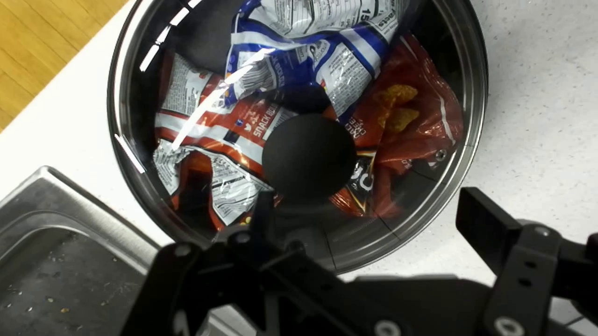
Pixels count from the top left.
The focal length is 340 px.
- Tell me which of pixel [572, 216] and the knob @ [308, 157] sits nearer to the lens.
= knob @ [308, 157]
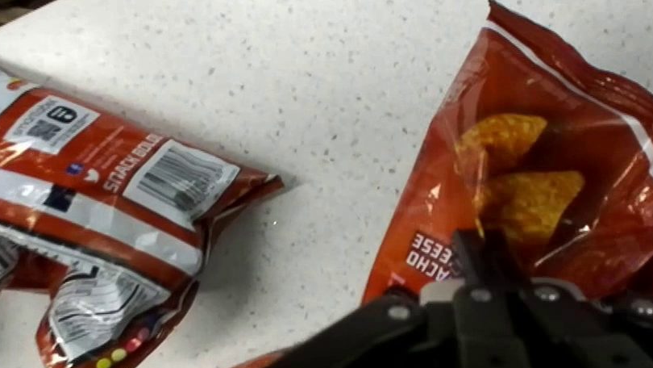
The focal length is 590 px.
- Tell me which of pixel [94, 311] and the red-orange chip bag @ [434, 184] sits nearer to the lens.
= red-orange chip bag @ [434, 184]
